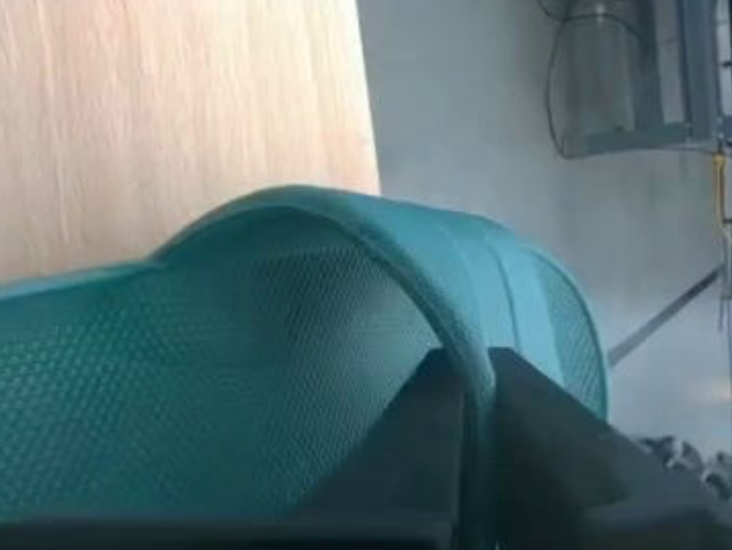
camera-to-pixel (694, 27) distance = 204 cm
camera-to-pixel (89, 483) distance = 10 cm
camera-to-pixel (724, 458) distance = 278 cm
camera-to-pixel (644, 267) distance = 296 cm
camera-to-pixel (83, 294) distance = 11 cm
camera-to-pixel (140, 245) distance = 14 cm
depth to pixel (724, 411) = 388 cm
